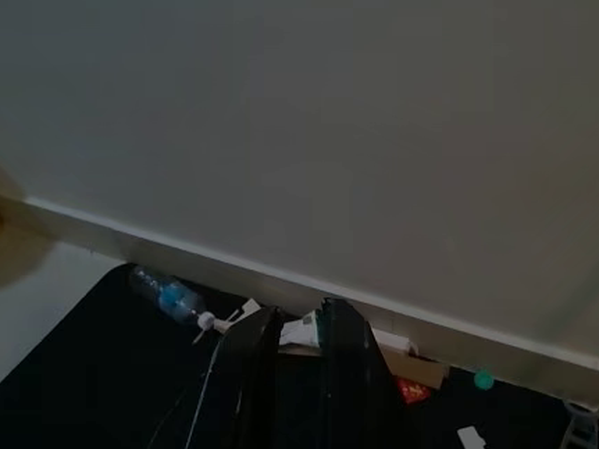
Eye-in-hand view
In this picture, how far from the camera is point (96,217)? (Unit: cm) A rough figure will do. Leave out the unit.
117
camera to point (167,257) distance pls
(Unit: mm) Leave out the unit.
1122
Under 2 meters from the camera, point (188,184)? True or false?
true
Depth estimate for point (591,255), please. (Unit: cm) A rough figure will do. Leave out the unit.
69
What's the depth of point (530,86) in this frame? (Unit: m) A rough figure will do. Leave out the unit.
0.60
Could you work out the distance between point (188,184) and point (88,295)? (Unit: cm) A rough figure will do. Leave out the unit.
36
